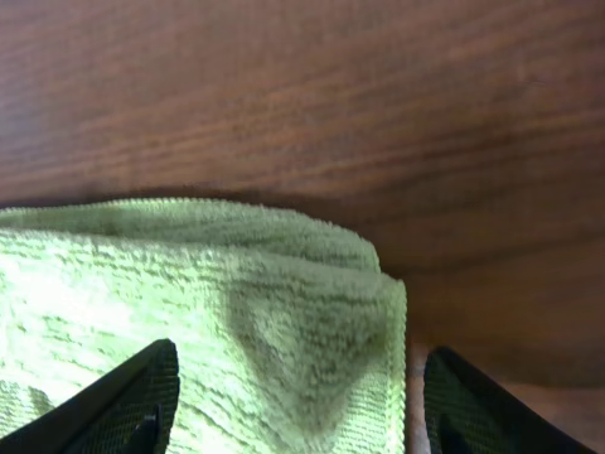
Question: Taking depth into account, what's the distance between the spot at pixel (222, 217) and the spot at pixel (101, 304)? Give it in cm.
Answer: 4.9 centimeters

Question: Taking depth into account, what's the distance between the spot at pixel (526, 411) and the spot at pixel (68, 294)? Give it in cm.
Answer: 13.5 centimeters

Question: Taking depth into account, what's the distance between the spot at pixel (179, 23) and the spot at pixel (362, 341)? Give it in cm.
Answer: 14.1 centimeters

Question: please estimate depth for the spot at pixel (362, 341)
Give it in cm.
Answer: Roughly 11.2 centimeters from the viewpoint.

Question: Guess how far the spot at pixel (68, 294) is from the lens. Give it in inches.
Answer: Looks like 5.4 inches.

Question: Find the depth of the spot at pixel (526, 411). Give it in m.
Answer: 0.065 meters.

